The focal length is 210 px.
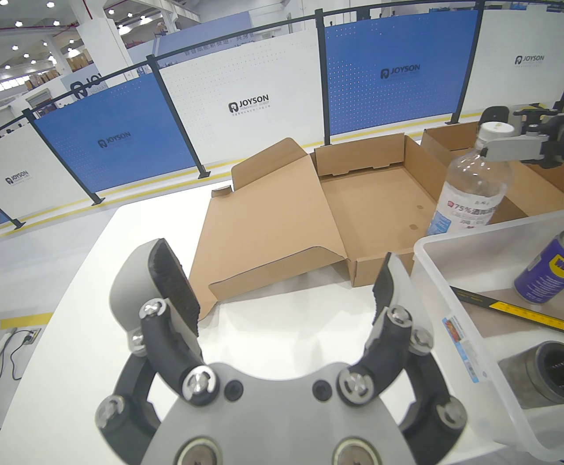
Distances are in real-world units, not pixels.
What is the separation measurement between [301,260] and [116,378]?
31.5 cm

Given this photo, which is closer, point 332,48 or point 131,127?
point 332,48

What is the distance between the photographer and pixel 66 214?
2615 mm

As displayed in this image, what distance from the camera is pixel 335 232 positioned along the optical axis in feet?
0.997

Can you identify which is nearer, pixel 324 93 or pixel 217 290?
pixel 217 290

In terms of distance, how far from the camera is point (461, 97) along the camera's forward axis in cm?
207.8

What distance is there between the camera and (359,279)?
0.295 metres

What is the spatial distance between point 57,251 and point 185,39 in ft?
8.524

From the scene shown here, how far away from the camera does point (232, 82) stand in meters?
1.904

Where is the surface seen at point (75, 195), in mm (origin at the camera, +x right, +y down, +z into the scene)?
(-2673, -609, 2625)

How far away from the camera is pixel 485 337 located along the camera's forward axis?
23.3 centimetres

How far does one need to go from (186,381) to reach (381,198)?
1.494 ft

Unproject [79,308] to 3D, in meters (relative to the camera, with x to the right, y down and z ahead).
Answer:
(-0.388, 0.130, 0.388)

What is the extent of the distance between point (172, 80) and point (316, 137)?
1509 millimetres

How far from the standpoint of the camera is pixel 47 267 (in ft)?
6.179

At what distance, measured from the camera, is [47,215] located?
8.913 ft

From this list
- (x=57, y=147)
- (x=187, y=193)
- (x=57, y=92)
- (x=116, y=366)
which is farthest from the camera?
(x=57, y=92)

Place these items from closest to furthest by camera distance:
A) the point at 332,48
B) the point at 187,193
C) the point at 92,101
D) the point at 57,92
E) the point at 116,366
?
1. the point at 116,366
2. the point at 187,193
3. the point at 332,48
4. the point at 92,101
5. the point at 57,92

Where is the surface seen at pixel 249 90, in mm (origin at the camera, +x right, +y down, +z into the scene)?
(-276, -1436, 1967)

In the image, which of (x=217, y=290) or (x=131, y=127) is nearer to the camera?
(x=217, y=290)

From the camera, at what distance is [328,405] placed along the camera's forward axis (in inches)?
2.18

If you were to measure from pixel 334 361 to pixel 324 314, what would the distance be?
0.061 meters

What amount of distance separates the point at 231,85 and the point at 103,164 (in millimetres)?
1749
